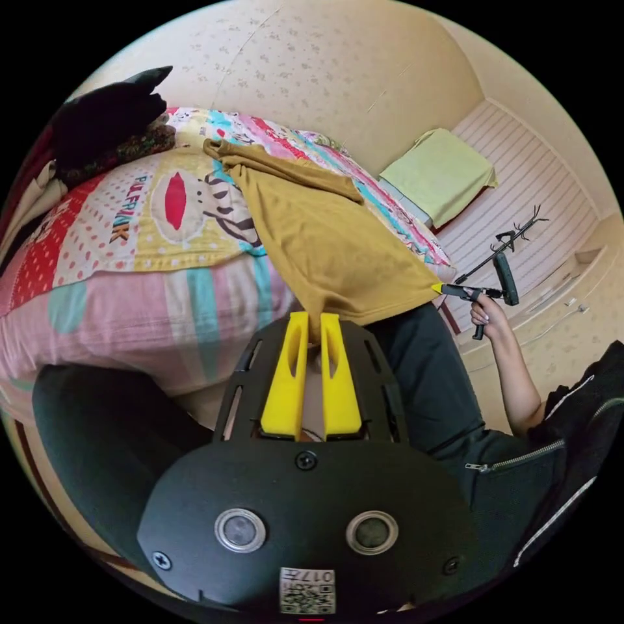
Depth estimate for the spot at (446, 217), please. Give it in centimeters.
roughly 178.5 centimetres
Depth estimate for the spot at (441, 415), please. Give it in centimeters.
roughly 28.1 centimetres
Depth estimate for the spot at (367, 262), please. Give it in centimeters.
roughly 35.1 centimetres
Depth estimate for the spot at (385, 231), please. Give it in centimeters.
roughly 50.5 centimetres
